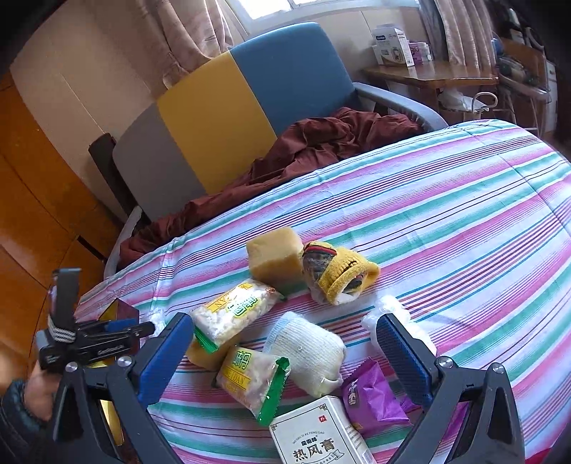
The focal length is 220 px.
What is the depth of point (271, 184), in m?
0.411
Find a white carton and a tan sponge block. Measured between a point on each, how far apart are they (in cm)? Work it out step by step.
White carton: pixel (317, 435), depth ~ 10.7 cm
Tan sponge block: pixel (274, 257), depth ~ 24.9 cm
Difference in the image plane ~ 12.1 cm
Depth difference = 24.9 - 10.7 = 14.2 cm
Straight-line distance = sqrt(difference in the image plane**2 + depth difference**2) = sqrt(12.1**2 + 14.2**2) = 18.7 cm
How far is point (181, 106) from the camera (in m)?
0.685
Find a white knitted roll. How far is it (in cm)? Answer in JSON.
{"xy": [310, 354], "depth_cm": 15.8}
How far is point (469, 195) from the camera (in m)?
0.216
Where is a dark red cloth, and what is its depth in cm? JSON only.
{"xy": [303, 149], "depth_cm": 48.4}
